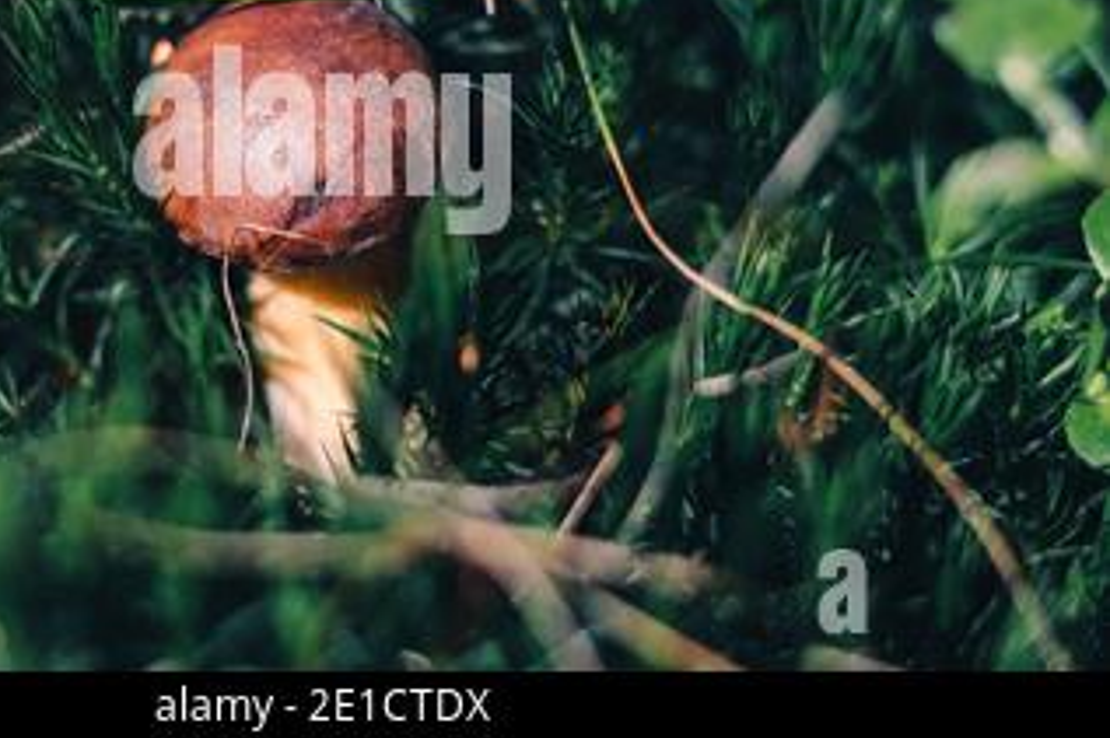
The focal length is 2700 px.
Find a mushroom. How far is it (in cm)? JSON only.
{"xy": [299, 190], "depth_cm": 41.6}
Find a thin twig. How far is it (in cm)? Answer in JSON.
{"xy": [852, 379], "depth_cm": 40.9}
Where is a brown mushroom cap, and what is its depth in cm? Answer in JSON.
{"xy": [309, 204], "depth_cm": 41.7}
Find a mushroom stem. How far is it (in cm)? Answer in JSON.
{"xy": [320, 351], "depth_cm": 44.9}
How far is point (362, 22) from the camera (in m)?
0.429
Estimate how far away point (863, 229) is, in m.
0.458
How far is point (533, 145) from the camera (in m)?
0.448
